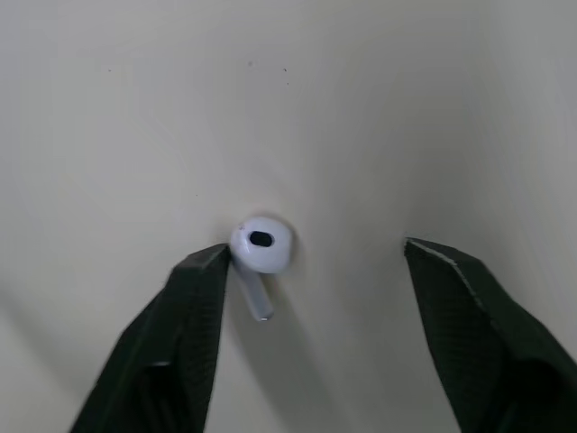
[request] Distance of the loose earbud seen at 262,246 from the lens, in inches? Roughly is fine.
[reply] roughly 4 inches
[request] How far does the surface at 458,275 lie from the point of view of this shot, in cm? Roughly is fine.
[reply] roughly 7 centimetres
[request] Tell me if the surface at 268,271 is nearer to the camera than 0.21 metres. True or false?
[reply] true
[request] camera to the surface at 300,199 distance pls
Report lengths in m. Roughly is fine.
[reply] roughly 0.10 metres
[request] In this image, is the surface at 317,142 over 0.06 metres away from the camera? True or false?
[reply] true
